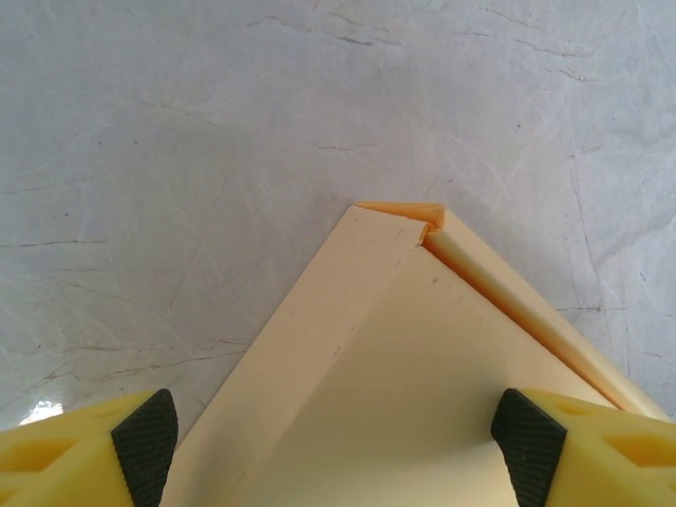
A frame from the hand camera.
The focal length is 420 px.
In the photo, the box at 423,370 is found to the right of the gripper.
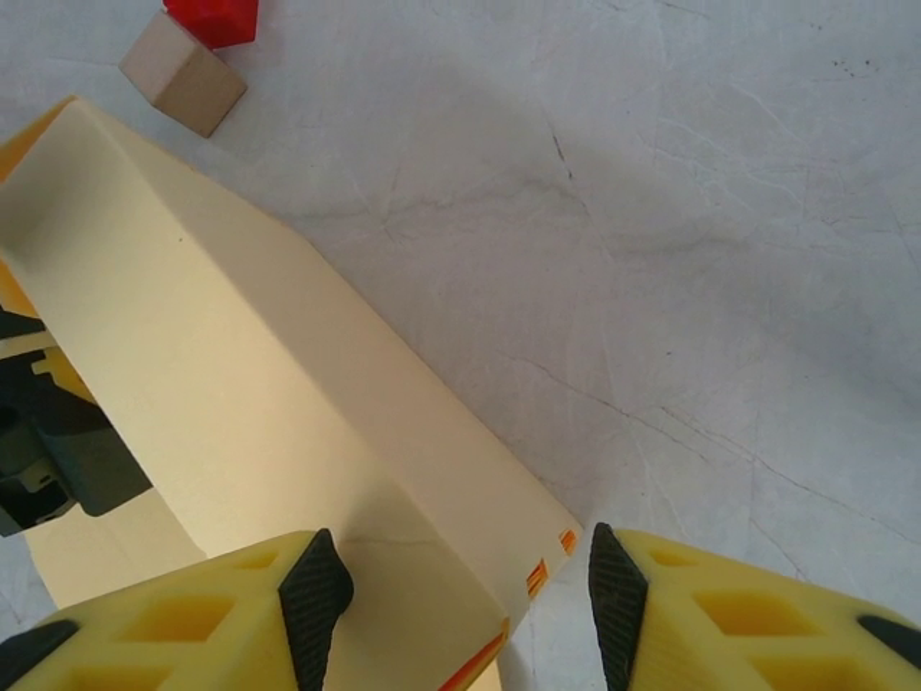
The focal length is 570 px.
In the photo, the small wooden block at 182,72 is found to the left of the gripper.
